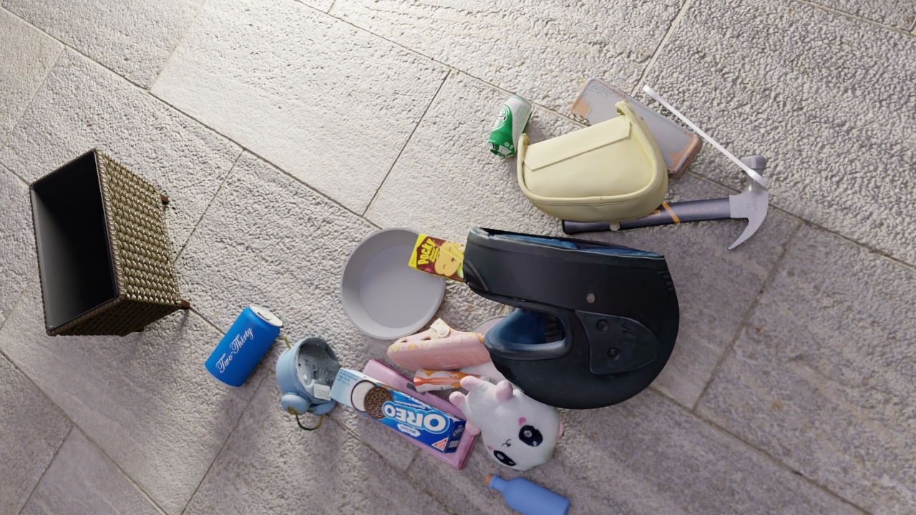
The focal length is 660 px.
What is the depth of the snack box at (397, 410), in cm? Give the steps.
Opposite edges: (333, 381), (459, 439)
Real size ≈ 22.5 cm
Apparent size = √((459 − 333)² + (439 − 381)²) = 139 px
Depth = focal length × real size ÷ apparent size = 660 × 22.5 ÷ 139 = 106.8 cm
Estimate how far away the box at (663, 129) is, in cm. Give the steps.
Opposite edges: (581, 89), (692, 160)
Real size ≈ 21.4 cm
Apparent size = √((692 − 581)² + (160 − 89)²) = 132 px
Depth = focal length × real size ÷ apparent size = 660 × 21.4 ÷ 132 = 107.0 cm
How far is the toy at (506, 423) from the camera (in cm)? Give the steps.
Opposite edges: (451, 392), (552, 453)
Real size ≈ 17.9 cm
Apparent size = √((552 − 451)² + (453 − 392)²) = 118 px
Depth = focal length × real size ÷ apparent size = 660 × 17.9 ÷ 118 = 100.1 cm
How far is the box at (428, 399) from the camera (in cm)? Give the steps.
Opposite edges: (362, 370), (475, 440)
Real size ≈ 22.4 cm
Apparent size = √((475 − 362)² + (440 − 370)²) = 133 px
Depth = focal length × real size ÷ apparent size = 660 × 22.4 ÷ 133 = 111.2 cm
